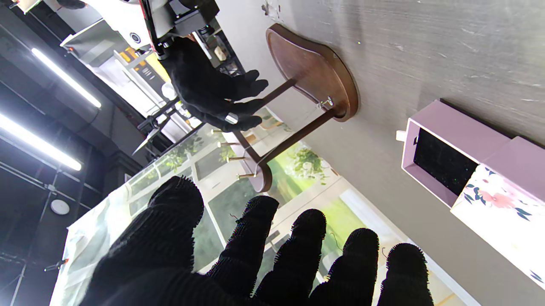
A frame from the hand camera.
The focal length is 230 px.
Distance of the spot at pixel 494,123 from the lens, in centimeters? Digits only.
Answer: 16.8
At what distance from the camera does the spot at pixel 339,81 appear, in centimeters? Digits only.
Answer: 30.4
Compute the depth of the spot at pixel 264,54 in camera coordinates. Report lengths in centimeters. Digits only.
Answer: 53.4
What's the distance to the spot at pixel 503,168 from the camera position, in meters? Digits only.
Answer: 0.149
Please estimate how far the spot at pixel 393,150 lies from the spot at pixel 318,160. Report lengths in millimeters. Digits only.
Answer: 438
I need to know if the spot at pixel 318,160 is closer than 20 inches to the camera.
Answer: No
